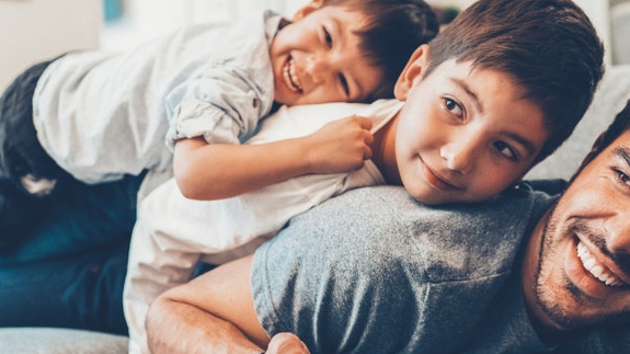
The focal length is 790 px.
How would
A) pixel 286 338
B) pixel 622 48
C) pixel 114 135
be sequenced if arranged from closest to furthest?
pixel 286 338 < pixel 114 135 < pixel 622 48

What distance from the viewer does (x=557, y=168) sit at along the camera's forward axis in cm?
144

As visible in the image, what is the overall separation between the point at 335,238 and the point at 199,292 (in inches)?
10.1

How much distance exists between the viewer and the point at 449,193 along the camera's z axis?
1065 millimetres

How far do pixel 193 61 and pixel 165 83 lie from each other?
61 mm

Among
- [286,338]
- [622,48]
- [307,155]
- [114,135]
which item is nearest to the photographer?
[286,338]

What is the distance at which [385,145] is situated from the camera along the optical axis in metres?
1.25

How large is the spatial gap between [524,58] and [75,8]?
399cm

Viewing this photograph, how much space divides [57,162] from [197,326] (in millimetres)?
584

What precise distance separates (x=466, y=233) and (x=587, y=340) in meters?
0.23

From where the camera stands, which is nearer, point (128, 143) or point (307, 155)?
point (307, 155)

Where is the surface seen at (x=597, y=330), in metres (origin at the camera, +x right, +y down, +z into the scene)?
(0.38, 0.20, 1.05)

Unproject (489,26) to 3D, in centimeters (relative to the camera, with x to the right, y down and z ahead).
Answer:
(24, -21, 109)

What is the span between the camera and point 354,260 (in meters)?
0.98

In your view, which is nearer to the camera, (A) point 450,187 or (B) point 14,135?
(A) point 450,187

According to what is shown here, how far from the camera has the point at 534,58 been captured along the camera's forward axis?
3.41ft

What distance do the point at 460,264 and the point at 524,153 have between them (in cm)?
19

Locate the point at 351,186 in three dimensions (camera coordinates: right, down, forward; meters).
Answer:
(0.05, 0.01, 1.17)

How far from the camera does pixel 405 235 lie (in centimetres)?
99

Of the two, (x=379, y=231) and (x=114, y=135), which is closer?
(x=379, y=231)

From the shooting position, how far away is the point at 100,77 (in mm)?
1492

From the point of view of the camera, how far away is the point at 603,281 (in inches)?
38.2

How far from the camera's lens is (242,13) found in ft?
16.6
